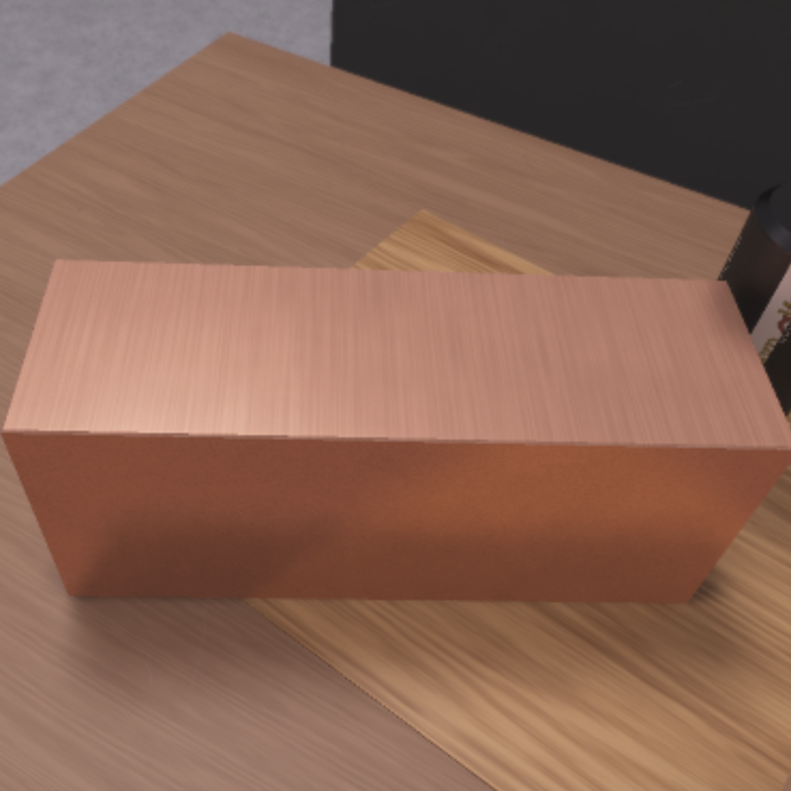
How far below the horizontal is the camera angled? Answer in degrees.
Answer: 48 degrees
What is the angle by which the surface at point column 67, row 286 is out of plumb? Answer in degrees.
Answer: 90 degrees
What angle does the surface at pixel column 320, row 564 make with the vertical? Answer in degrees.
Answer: 0 degrees
